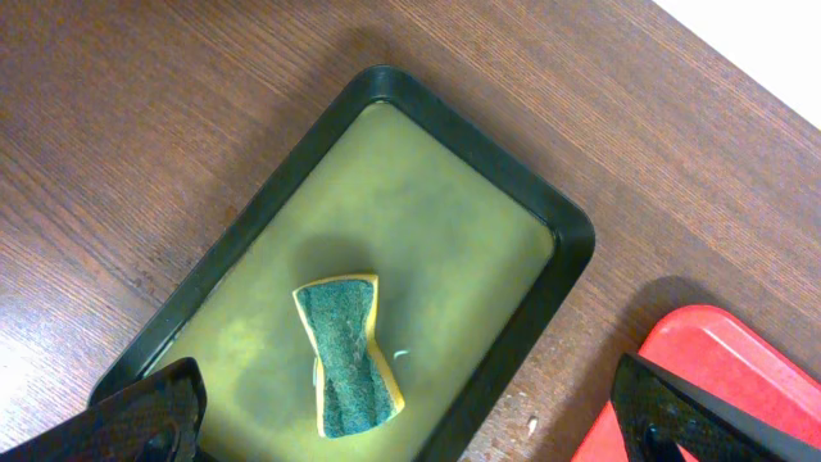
Query: How far forward until the jaws are level with the red tray at (702, 345), in cm? Round it. Number only.
Result: 17
Query: So is the red tray at (702, 345) left of the fingers, or right of them?
Result: right
Query: What's the forward offset of the sponge at (361, 399) from the fingertips along the tool axis, in cm? Round it. Number only.
Result: 11
Query: Estimate the vertical offset, in the gripper frame, from the end-effector axis to the sponge at (361, 399). I need it in cm. Round it. Number only. Use signs: + is up.
Result: -13
Query: Sideways move to line up with the sponge at (361, 399), please. I need it in cm. Round it. Number only. Use signs: + is right.
Result: -3
